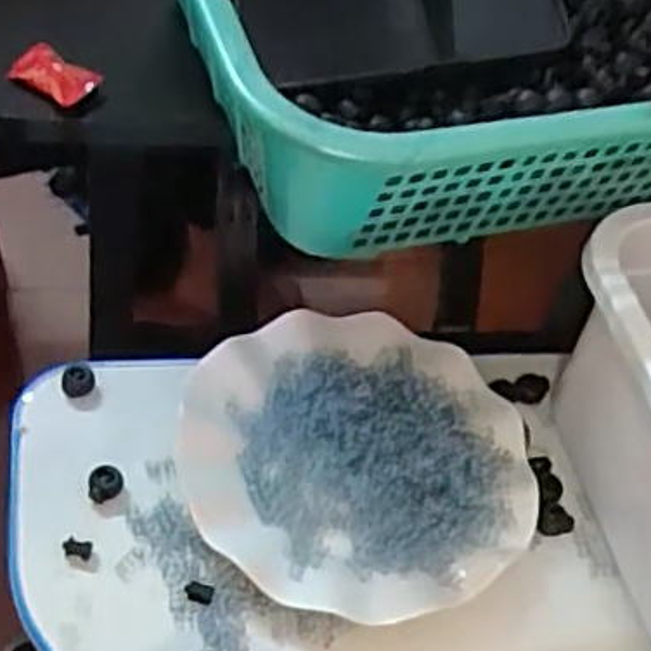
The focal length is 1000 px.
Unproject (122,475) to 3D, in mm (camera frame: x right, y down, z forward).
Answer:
(-106, 78, 507)

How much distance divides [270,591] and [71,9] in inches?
14.00

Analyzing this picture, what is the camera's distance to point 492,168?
1.511ft

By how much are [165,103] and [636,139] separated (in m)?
0.248

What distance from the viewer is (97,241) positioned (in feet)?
3.841

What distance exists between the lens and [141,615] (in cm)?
46.3

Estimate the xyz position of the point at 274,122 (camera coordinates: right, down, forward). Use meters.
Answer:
(-0.021, -0.078, 0.405)

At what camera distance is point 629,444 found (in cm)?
52.0

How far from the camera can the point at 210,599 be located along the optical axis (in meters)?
0.472

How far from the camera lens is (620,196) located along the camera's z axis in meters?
0.524

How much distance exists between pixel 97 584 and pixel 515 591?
0.215m

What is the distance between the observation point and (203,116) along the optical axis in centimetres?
56.2

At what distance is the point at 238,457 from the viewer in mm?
523

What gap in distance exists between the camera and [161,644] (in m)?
0.454

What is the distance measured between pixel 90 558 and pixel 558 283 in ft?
1.391

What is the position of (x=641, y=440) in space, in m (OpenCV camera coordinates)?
(0.157, 0.060, 0.512)
